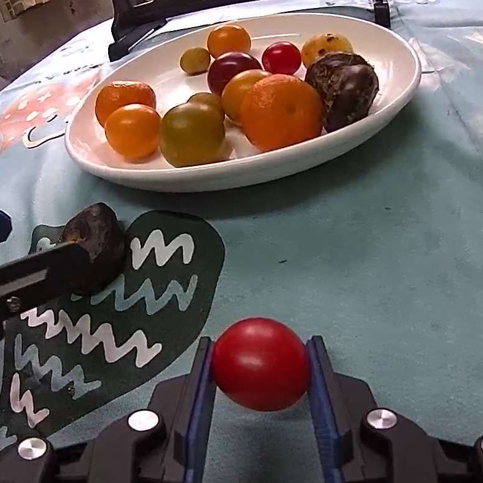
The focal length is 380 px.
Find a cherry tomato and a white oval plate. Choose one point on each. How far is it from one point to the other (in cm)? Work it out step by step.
Cherry tomato: at (260, 366), depth ≈ 10.4 cm
White oval plate: at (393, 59), depth ≈ 24.0 cm
Difference in the image plane ≈ 19.7 cm
Depth difference = 24.0 − 10.4 = 13.6 cm
Total distance = √(difference in the image plane² + depth difference²) = √(19.7² + 13.6²) = 23.9 cm
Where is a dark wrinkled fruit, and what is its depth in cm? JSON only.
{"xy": [95, 226], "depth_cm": 18.2}
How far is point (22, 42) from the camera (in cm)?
112.1
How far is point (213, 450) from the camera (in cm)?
12.2
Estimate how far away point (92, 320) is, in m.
0.171
